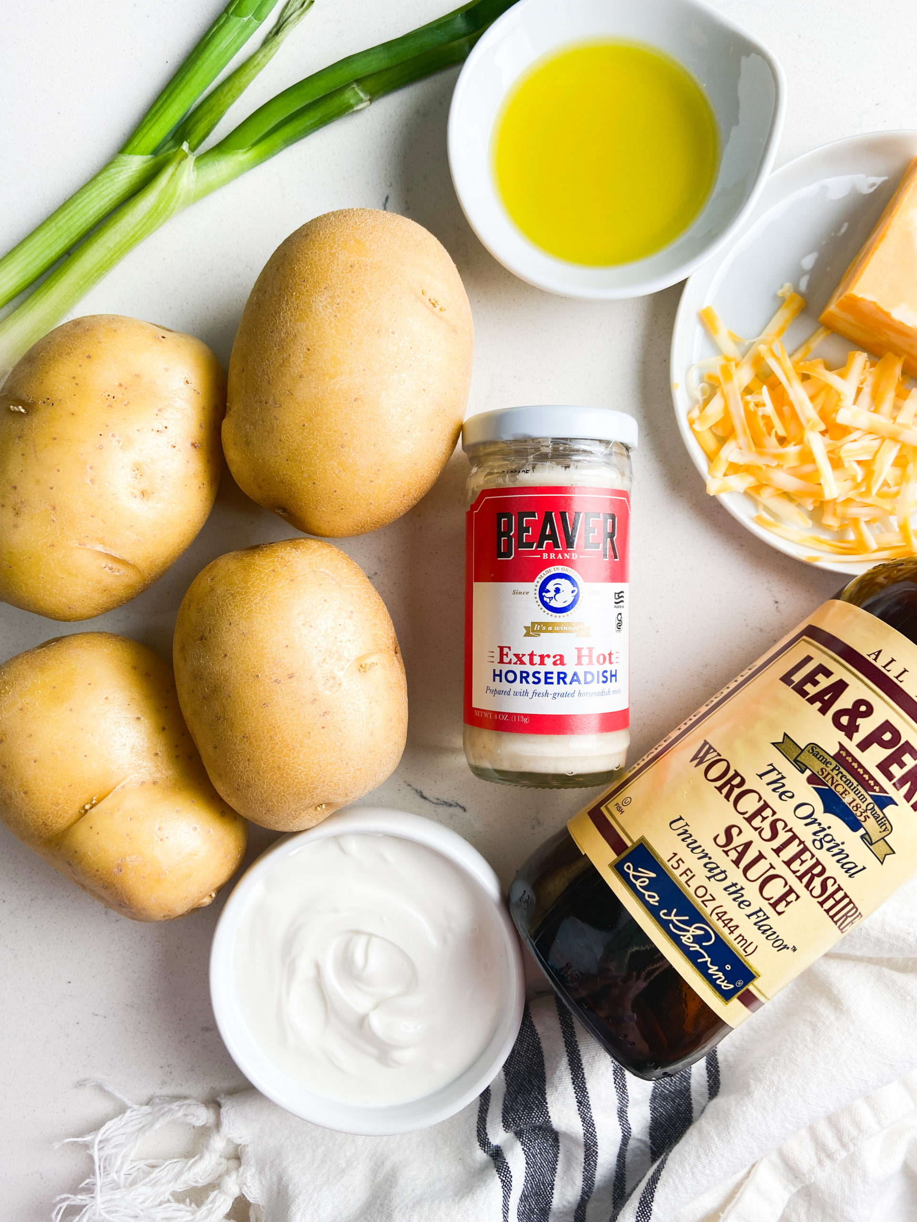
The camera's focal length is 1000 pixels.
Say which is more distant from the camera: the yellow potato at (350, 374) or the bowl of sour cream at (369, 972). bowl of sour cream
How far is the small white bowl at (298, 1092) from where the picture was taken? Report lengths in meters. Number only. 0.290
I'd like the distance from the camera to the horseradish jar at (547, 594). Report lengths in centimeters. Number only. 26.3
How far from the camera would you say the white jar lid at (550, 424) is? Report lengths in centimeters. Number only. 26.1
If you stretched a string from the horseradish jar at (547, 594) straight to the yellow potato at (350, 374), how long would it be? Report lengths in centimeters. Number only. 7.5
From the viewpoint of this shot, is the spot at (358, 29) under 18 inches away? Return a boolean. True
